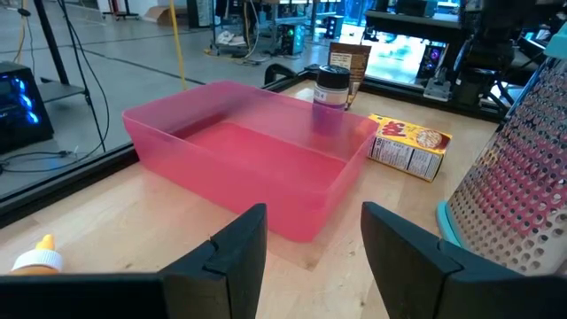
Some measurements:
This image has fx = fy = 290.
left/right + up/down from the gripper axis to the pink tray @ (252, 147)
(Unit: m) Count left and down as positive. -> [+0.059, +0.065]
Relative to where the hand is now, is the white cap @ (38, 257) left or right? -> left
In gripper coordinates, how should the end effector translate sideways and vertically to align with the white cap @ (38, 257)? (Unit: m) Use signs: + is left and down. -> [+0.180, +0.072]
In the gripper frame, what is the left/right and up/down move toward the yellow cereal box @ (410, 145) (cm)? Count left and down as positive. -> [-14.6, +4.8]
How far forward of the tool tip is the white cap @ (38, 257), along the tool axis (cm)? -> 6.3
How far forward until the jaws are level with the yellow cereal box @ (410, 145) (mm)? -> 252
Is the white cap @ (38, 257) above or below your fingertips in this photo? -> below
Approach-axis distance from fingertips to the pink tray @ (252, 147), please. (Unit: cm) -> 29.9
